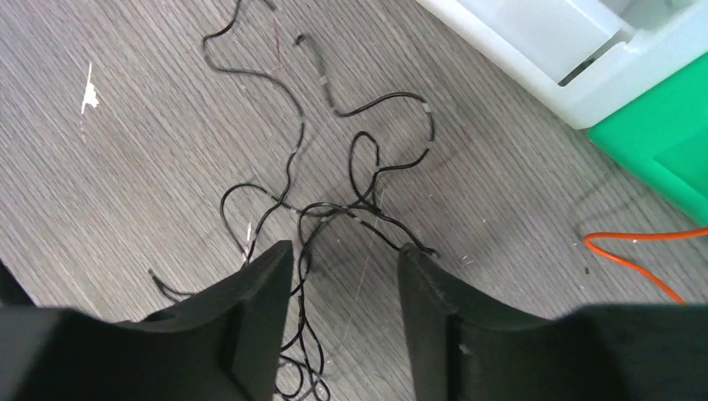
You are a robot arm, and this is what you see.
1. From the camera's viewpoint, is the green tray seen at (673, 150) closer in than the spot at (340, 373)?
yes
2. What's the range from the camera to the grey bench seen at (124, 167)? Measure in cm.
17.0 cm
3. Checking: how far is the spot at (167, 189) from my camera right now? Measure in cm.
16.8 cm
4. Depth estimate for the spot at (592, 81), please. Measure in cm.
10.0 cm
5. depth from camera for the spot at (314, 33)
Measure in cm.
14.9 cm
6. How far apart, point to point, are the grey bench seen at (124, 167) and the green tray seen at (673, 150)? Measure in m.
0.208 m
